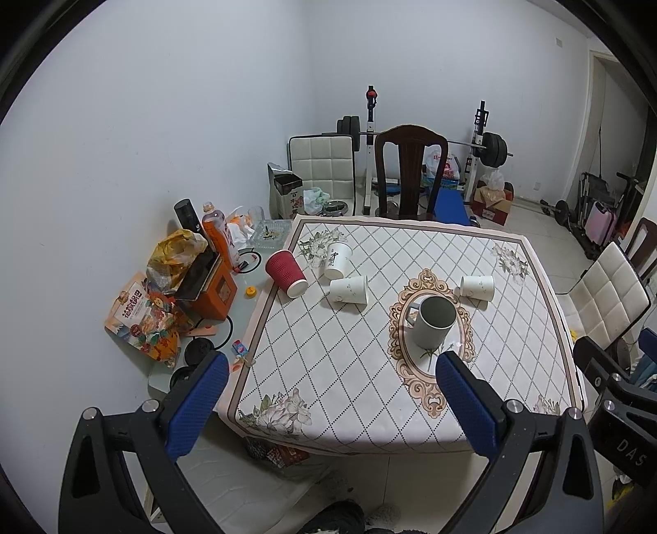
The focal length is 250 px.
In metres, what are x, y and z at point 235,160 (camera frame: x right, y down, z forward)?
(-0.389, -0.492, 0.916)

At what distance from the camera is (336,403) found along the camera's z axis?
0.473 metres

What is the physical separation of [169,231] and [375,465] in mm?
1231

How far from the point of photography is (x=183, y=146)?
1.982 feet

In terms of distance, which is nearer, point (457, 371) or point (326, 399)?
point (457, 371)

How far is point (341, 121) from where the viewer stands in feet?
6.013

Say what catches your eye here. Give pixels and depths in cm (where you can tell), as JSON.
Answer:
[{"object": "orange box", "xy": [209, 287], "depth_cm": 56.4}, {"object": "grey mug", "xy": [433, 322]}, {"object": "red paper cup", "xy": [286, 272], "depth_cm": 64.4}, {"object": "square table", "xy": [349, 369], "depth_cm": 52.5}]

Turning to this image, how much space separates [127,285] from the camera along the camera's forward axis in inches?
18.61

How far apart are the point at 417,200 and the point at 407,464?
1.436 meters

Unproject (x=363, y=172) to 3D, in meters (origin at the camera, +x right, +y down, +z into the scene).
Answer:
(0.358, -1.110, 2.464)

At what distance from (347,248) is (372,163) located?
2029 mm

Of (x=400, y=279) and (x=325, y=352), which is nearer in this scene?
(x=325, y=352)

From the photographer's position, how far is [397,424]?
1.407 ft

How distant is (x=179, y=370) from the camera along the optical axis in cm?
51.3

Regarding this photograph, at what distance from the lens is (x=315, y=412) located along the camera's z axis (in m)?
0.464

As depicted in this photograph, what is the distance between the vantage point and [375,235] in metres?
0.830

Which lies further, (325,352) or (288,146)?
(288,146)

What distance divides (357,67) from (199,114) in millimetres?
1814
